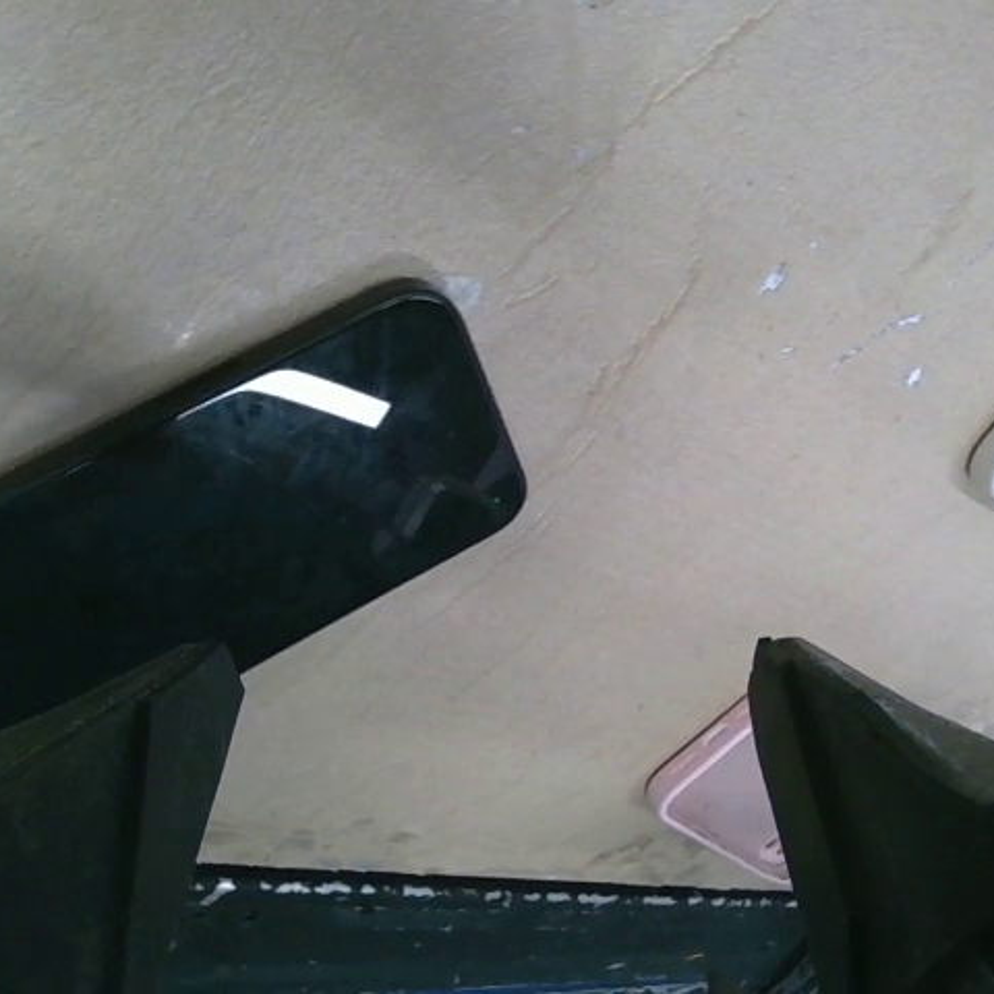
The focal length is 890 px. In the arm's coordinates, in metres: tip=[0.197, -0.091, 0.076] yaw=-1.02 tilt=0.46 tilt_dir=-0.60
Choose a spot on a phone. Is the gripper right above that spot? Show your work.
Phone: pixel (286, 485)
Where the gripper would land: (386, 462)
Error right in the picture ≈ -0.022 m
Error up in the picture ≈ 0.001 m
Picture right, in the arm's axes = (cos(yaw), sin(yaw)) = (cos(-1.02), sin(-1.02)) = (0.523, -0.852)
Picture up, in the arm's axes = (-sin(yaw), cos(yaw)) = (0.852, 0.523)
Move = error right * picture right + error up * picture up = -0.022 * (0.523, -0.852) + 0.001 * (0.852, 0.523) = (-0.011, 0.019) m
New position = tip + move = (0.197, -0.091) + (-0.011, 0.019) = (0.186, -0.072) m
Distance to move = sqrt((-0.011)^2 + 0.019^2) = 0.022 m
Lined up (within 0.02 m)? 0.022 >= 0.02, so no
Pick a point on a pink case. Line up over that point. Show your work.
Pink case: pixel (707, 787)
Where the gripper would land: (386, 462)
Error right in the picture ≈ 0.117 m
Error up in the picture ≈ -0.199 m
Picture right, in the arm's axes = (cos(yaw), sin(yaw)) = (cos(-1.02), sin(-1.02)) = (0.523, -0.852)
Picture up, in the arm's axes = (-sin(yaw), cos(yaw)) = (0.852, 0.523)
Move = error right * picture right + error up * picture up = 0.117 * (0.523, -0.852) + (-0.199) * (0.852, 0.523) = (-0.108, -0.204) m
New position = tip + move = (0.197, -0.091) + (-0.108, -0.204) = (0.089, -0.295) m
Distance to move = sqrt((-0.108)^2 + (-0.204)^2) = 0.231 m
Lined up to begin with (within 0.02 m)? 0.231 >= 0.02, so no
